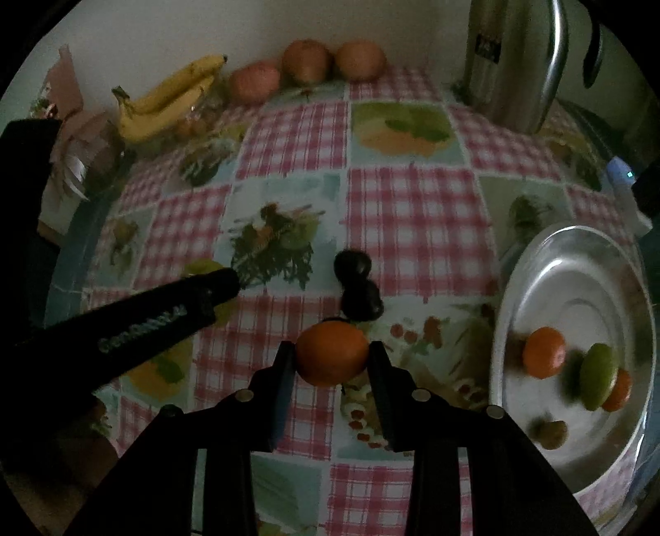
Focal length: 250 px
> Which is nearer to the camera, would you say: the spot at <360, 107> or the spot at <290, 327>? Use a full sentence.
Between the spot at <290, 327> and the spot at <360, 107>, the nearer to the camera turns out to be the spot at <290, 327>.
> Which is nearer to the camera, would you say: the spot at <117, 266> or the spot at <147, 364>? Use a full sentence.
Between the spot at <147, 364> and the spot at <117, 266>, the nearer to the camera turns out to be the spot at <147, 364>.
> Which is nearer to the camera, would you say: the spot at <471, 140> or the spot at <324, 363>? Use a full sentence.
Between the spot at <324, 363> and the spot at <471, 140>, the nearer to the camera turns out to be the spot at <324, 363>.
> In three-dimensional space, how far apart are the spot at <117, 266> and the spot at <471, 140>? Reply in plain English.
Straight-line distance, the spot at <117, 266> to the spot at <471, 140>: 46.3 cm.
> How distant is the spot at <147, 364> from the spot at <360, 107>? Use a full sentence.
Taking depth into account, the spot at <360, 107> and the spot at <147, 364> are 37.2 cm apart.
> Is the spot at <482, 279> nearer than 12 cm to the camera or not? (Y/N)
N
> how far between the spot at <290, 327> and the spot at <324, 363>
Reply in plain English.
Straight-line distance, the spot at <290, 327> to the spot at <324, 363>: 8.4 cm.
